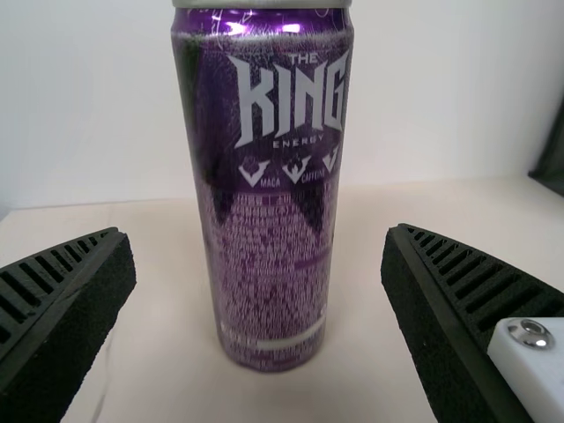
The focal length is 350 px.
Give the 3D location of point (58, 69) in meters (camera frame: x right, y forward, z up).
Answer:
(-0.156, 0.238, 0.096)

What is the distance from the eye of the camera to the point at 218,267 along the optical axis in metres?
0.133

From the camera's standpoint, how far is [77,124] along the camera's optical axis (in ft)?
0.850

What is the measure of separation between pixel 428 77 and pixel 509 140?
113 millimetres

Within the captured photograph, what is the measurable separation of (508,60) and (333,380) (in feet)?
0.941

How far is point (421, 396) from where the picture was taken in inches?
6.19

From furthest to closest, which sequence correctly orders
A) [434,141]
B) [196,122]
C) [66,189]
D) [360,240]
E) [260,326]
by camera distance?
[434,141] > [66,189] > [360,240] > [260,326] > [196,122]

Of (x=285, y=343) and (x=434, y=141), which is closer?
(x=285, y=343)

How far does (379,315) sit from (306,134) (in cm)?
13.5

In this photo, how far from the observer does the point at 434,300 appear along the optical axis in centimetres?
8.1

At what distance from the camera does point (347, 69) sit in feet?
0.337

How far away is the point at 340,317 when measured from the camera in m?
0.193

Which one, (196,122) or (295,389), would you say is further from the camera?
(295,389)

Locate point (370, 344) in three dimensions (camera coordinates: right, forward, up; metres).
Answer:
(0.046, 0.179, -0.072)

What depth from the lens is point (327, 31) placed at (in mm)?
91

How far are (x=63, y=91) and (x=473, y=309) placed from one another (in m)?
0.283

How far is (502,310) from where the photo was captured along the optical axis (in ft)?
0.242

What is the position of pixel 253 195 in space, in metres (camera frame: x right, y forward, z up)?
(-0.009, 0.108, 0.003)

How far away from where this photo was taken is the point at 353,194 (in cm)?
30.4

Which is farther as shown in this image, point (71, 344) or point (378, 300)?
point (378, 300)

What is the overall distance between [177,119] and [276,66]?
0.652ft

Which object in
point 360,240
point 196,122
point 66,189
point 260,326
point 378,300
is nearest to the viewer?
point 196,122

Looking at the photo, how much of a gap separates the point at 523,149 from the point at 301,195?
320mm
